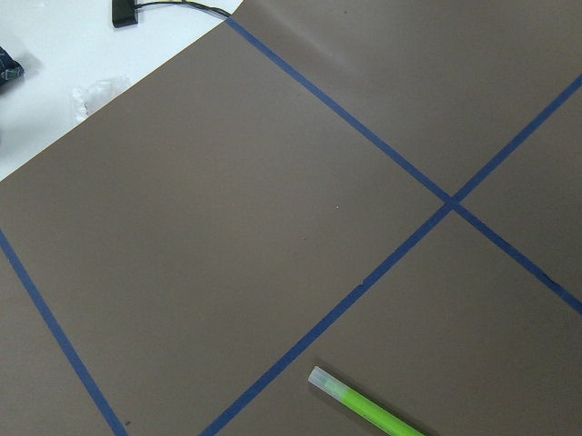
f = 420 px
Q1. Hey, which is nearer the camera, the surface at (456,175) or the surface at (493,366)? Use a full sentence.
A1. Looking at the surface at (456,175) and the surface at (493,366), what sits nearer the lens is the surface at (493,366).

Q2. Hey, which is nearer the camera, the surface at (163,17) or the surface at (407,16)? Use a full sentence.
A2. Looking at the surface at (163,17) and the surface at (407,16), what sits nearer the lens is the surface at (407,16).

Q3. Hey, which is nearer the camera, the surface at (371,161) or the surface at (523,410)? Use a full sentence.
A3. Looking at the surface at (371,161) and the surface at (523,410), what sits nearer the lens is the surface at (523,410).

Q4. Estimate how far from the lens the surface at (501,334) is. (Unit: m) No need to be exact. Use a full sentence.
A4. The distance from the camera to the surface at (501,334) is 0.40 m.

